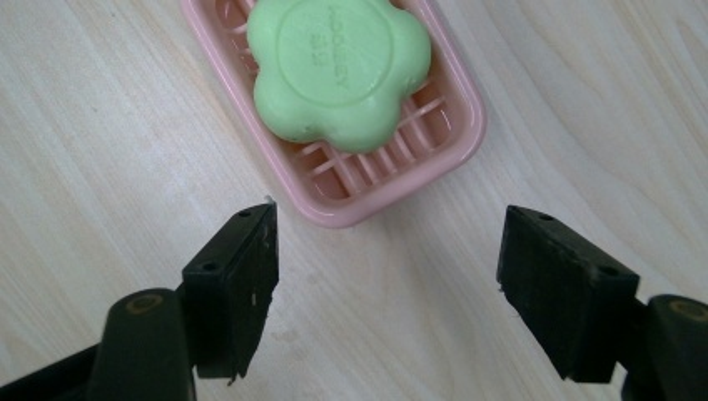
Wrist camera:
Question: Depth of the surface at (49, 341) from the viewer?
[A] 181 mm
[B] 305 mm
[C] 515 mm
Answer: [A] 181 mm

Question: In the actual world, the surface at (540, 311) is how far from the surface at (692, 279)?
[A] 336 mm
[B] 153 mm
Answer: [B] 153 mm

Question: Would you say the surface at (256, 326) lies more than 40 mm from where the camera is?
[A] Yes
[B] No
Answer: [A] Yes

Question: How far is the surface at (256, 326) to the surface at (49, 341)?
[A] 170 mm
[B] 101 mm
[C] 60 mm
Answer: [A] 170 mm

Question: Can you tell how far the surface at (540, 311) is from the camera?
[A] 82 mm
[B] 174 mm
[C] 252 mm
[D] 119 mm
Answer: [A] 82 mm

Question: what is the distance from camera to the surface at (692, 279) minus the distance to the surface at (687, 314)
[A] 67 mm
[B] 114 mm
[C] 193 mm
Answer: [B] 114 mm

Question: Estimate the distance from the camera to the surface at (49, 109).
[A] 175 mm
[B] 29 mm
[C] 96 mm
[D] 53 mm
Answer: [A] 175 mm

